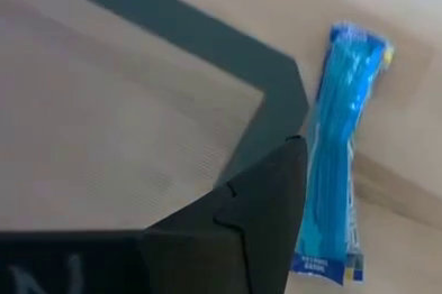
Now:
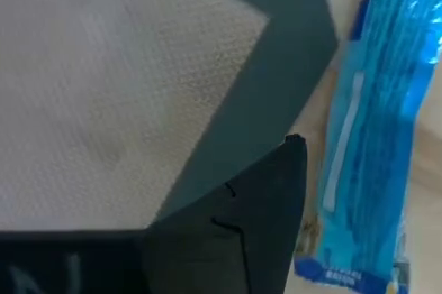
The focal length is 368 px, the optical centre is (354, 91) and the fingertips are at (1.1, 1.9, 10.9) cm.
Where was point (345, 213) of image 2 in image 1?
[312, 210]
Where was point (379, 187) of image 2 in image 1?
[330, 188]
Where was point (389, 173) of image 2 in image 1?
[335, 178]
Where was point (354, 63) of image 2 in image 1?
[316, 115]
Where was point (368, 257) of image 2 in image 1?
[329, 244]
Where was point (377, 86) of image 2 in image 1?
[327, 125]
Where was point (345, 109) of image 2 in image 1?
[312, 143]
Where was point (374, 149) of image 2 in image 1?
[326, 164]
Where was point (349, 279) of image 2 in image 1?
[320, 267]
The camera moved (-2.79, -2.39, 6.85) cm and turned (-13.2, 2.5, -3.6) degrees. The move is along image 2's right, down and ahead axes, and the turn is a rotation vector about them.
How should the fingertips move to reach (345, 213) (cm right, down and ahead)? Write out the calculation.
In image 1: (312, 210)
Lens distortion: small
Without the rotation = (312, 210) rotated by (13.2, -2.5, 3.6) degrees = (293, 119)
Disparity in y = 119 − 213 = -94 px
Pixels from centre = 119 − 91 = 28 px
Depth = (focal length × move down − pixels from centre × move ahead) / disparity = (368 × (-2.39) − 28 × 6.85) / (-94) = (-879.52 − 191.8) / (-94) = -1071.32 / (-94) = 11.4 cm
Right of the camera = (x − centre x) × depth / focal length = (345 − 354) × 11.4 / 368 = -0.3 cm
Down from the camera = (y − centre y) × depth / focal length = (213 − 91) × 11.4 / 368 = 3.8 cm
Offset = (right, down, depth) − fingertips = (-0.3, 3.8, 11.4) − (1.1, 1.9, 10.9) = (-1.4, 1.9, 0.5) cm
Between the fingers? no
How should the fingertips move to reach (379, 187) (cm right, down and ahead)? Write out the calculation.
In image 1: (330, 188)
Lens distortion: small
Without the rotation = (330, 188) rotated by (13.2, -2.5, 3.6) degrees = (312, 99)
Disparity in y = 99 − 187 = -88 px
Pixels from centre = 99 − 91 = 8 px
Depth = (focal length × move down − pixels from centre × move ahead) / disparity = (368 × (-2.39) − 8 × 6.85) / (-88) = (-879.52 − 54.8) / (-88) = -934.32 / (-88) = 10.6 cm
Right of the camera = (x − centre x) × depth / focal length = (379 − 354) × 10.6 / 368 = 0.7 cm
Down from the camera = (y − centre y) × depth / focal length = (187 − 91) × 10.6 / 368 = 2.8 cm
Offset = (right, down, depth) − fingertips = (0.7, 2.8, 10.6) − (1.1, 1.9, 10.9) = (-0.4, 0.9, -0.3) cm
Between the fingers? yes
